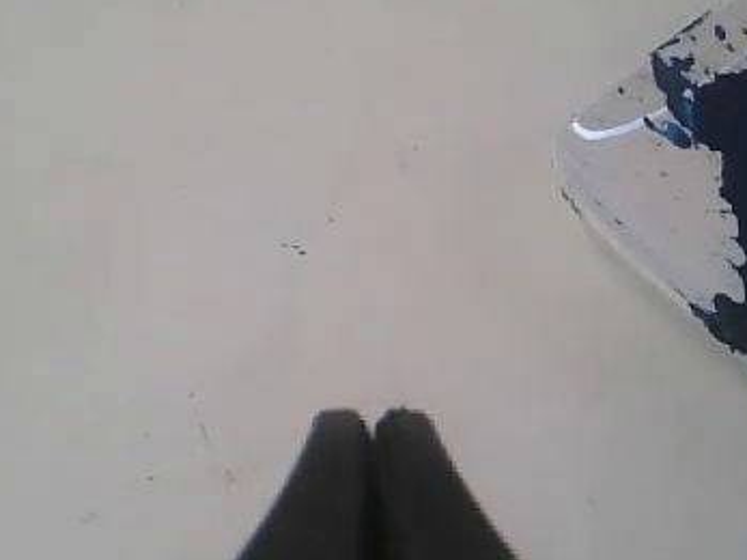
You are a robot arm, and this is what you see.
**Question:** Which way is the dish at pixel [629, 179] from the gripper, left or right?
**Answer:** right

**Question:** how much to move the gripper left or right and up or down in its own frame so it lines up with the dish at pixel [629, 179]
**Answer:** 77 millimetres to the right and 29 millimetres down

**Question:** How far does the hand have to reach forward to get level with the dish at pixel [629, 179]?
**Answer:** 191 millimetres

